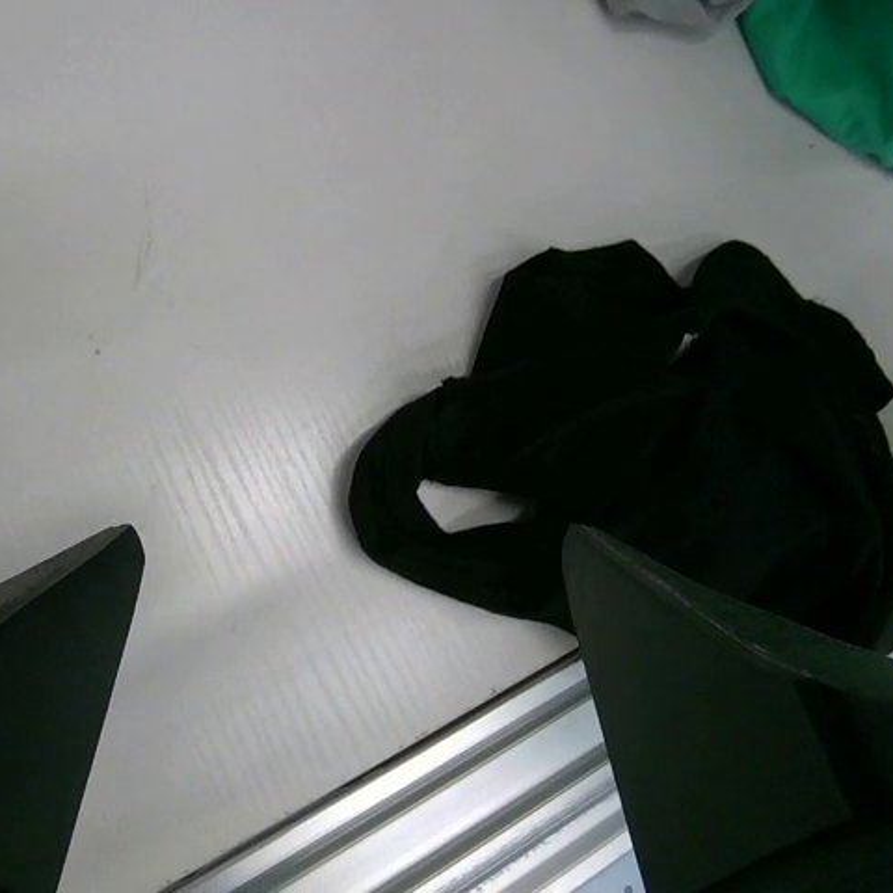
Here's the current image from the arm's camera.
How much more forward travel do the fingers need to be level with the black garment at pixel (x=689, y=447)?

About 106mm, forward only.

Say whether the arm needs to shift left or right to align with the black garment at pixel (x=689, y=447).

The black garment at pixel (x=689, y=447)? right.

